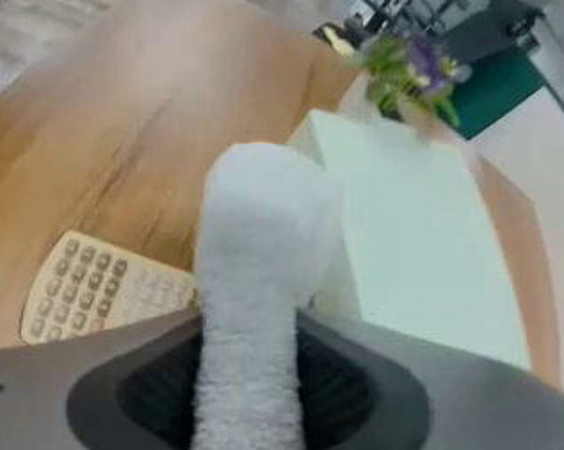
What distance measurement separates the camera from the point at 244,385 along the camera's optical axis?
0.091 meters

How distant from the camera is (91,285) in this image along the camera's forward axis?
14.0 centimetres

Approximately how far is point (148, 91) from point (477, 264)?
371 mm

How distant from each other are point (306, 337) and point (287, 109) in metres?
0.256

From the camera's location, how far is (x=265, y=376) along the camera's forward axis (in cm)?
9.3

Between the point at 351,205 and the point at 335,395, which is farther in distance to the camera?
the point at 351,205

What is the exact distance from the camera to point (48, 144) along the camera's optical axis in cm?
15.7

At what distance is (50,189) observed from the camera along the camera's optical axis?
0.152 meters

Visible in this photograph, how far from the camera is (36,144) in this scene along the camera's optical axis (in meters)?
0.151

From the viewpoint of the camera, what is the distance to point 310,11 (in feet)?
6.575

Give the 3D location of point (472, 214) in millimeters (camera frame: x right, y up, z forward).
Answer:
(223, 5, 286)

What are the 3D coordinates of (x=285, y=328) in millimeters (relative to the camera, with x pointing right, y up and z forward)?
(2, -39, 102)

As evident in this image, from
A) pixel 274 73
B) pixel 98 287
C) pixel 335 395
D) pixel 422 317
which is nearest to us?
pixel 335 395

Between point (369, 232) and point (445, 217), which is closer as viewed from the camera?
point (369, 232)

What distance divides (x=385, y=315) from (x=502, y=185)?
63.7cm

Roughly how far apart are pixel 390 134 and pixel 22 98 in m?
0.350

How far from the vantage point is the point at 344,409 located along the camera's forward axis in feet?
0.262

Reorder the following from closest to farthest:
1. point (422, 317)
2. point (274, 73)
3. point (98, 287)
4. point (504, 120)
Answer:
point (98, 287), point (422, 317), point (274, 73), point (504, 120)

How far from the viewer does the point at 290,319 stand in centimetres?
10.4

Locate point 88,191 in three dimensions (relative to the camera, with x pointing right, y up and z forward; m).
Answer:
(-0.140, 0.020, 0.165)

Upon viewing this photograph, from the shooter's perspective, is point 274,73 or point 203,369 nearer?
point 203,369

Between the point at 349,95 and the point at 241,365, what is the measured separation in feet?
0.945

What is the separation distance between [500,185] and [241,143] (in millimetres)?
661
